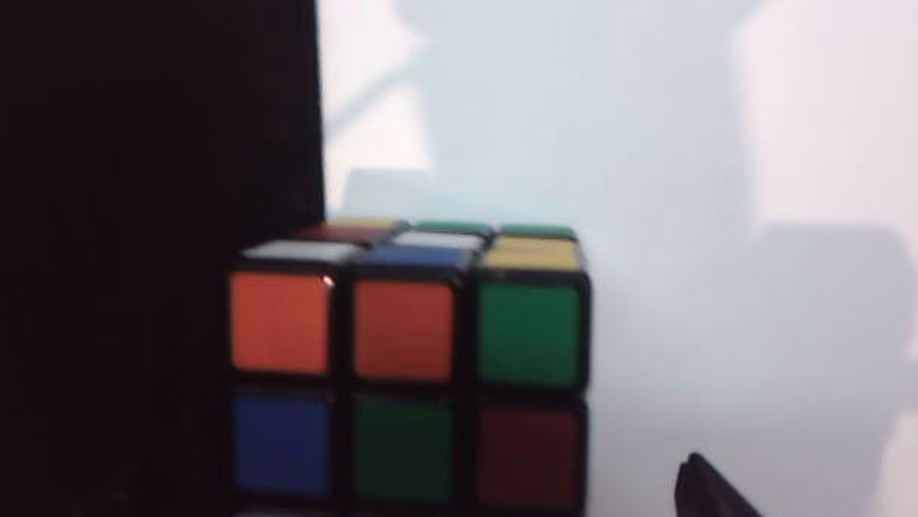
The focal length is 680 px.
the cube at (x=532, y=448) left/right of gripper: Right.
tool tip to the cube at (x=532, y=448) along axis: 0.8 centimetres.
